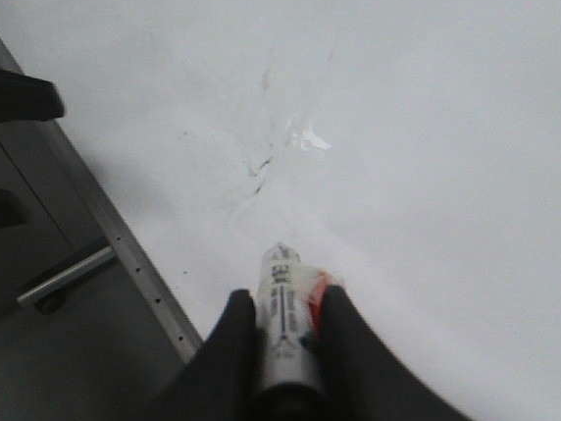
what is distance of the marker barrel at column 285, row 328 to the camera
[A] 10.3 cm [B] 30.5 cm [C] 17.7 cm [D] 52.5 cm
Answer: A
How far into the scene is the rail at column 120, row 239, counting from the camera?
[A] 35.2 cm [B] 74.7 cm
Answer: A
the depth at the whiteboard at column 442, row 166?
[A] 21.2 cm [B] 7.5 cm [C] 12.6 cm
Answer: A
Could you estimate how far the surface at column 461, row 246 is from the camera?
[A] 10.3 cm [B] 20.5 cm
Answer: B
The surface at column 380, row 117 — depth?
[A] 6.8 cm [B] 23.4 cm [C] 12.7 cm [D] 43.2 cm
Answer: B
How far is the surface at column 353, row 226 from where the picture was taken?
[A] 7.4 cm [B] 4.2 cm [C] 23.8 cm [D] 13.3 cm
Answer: C
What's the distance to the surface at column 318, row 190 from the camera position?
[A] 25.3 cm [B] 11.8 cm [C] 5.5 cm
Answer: A
